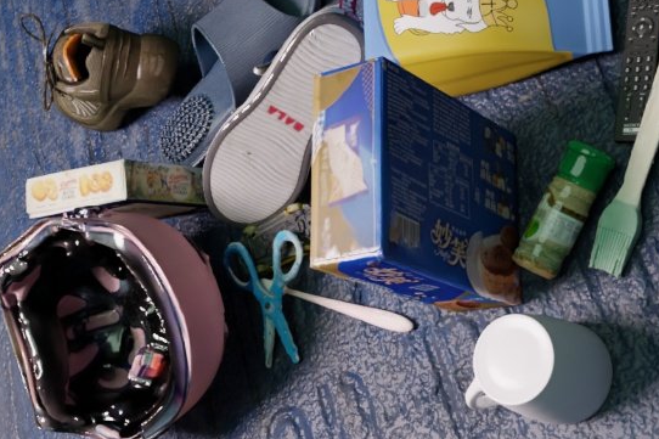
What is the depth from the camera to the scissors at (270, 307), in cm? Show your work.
Opposite edges: (238, 241), (268, 367)
Physical span across the line of sight ~ 12.4 cm
Span in the image = sqrt((268 - 238)**2 + (367 - 241)**2) = 130 px
Focal length ~ 1120 px
Distance from the camera = focal length * physical span / span in the image = 1120 * 12.4 / 130 = 106.8 cm
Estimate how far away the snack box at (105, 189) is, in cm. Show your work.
Opposite edges: (25, 190), (201, 187)
Physical span across the line of sight ~ 18.0 cm
Span in the image = sqrt((201 - 25)**2 + (190 - 187)**2) = 176 px
Distance from the camera = focal length * physical span / span in the image = 1120 * 18.0 / 176 = 114.5 cm
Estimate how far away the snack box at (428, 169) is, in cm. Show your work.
Opposite edges: (398, 65), (398, 295)
Physical span across the line of sight ~ 18.3 cm
Span in the image = 295 - 65 = 230 px
Distance from the camera = focal length * physical span / span in the image = 1120 * 18.3 / 230 = 89.1 cm
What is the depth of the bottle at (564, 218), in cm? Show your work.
Opposite edges: (593, 147), (530, 272)
Physical span across the line of sight ~ 11.3 cm
Span in the image = sqrt((593 - 530)**2 + (272 - 147)**2) = 140 px
Distance from the camera = focal length * physical span / span in the image = 1120 * 11.3 / 140 = 90.4 cm
